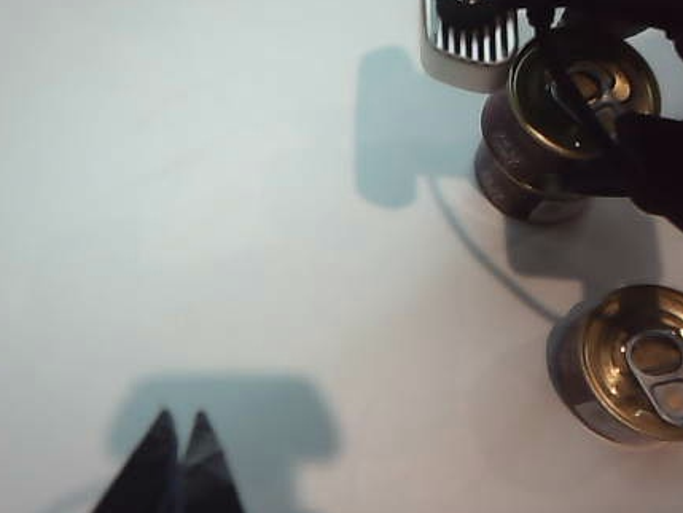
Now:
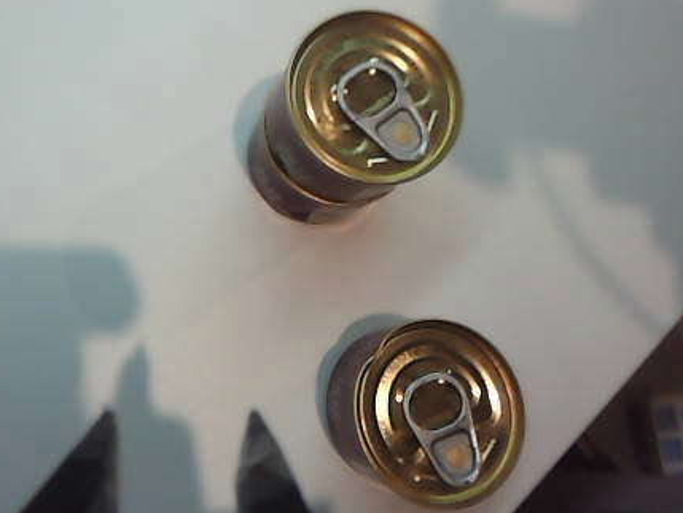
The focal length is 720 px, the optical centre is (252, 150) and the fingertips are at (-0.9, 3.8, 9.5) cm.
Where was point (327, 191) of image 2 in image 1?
[543, 178]
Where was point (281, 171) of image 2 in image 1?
[500, 165]
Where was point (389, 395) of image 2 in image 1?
[612, 350]
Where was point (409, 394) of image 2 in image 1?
[631, 346]
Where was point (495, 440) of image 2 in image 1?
out of view
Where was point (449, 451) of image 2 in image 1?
[669, 397]
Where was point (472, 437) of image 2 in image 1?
out of view
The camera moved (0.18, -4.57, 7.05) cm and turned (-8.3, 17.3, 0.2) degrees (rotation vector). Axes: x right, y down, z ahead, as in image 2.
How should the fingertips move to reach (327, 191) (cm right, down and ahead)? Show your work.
In image 1: (543, 178)
Lens distortion: small
Corrected for the turn = (543, 178) rotated by (8.3, -17.3, -0.2) degrees = (312, 74)
Disparity in y = 74 − 191 = -117 px
Pixels from centre = 74 − 150 = -76 px
Depth = (focal length × move down − pixels from centre × move ahead) ÷ disparity = (720 × (-4.57) − (-76) × 7.05) ÷ (-117) = (-3290.4 − (-535.8)) ÷ (-117) = -2754.6 ÷ (-117) = 23.5 cm
Right of the camera = (x − centre x) × depth ÷ focal length = (327 − 252) × 23.5 ÷ 720 = 2.4 cm
Down from the camera = (y − centre y) × depth ÷ focal length = (191 − 150) × 23.5 ÷ 720 = 1.3 cm
From the fingertips = (right, down, depth) − fingertips = (2.4, 1.3, 23.5) − (-0.9, 3.8, 9.5) = (3.3, -2.5, 14.0) cm
Between the fingers? no
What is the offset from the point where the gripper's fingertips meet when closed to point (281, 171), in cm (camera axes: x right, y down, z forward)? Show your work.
In image 1: (500, 165)
Lens distortion: small
Corrected for the turn = (500, 165) rotated by (8.3, -17.3, -0.2) degrees = (274, 61)
Disparity in y = 61 − 171 = -110 px
Pixels from centre = 61 − 150 = -89 px
Depth = (focal length × move down − pixels from centre × move ahead) ÷ disparity = (720 × (-4.57) − (-89) × 7.05) ÷ (-110) = (-3290.4 − (-627.45)) ÷ (-110) = -2662.95 ÷ (-110) = 24.2 cm
Right of the camera = (x − centre x) × depth ÷ focal length = (281 − 252) × 24.2 ÷ 720 = 1.0 cm
Down from the camera = (y − centre y) × depth ÷ focal length = (171 − 150) × 24.2 ÷ 720 = 0.7 cm
From the fingertips = (right, down, depth) − fingertips = (1.0, 0.7, 24.2) − (-0.9, 3.8, 9.5) = (1.9, -3.1, 14.7) cm
Between the fingers? no
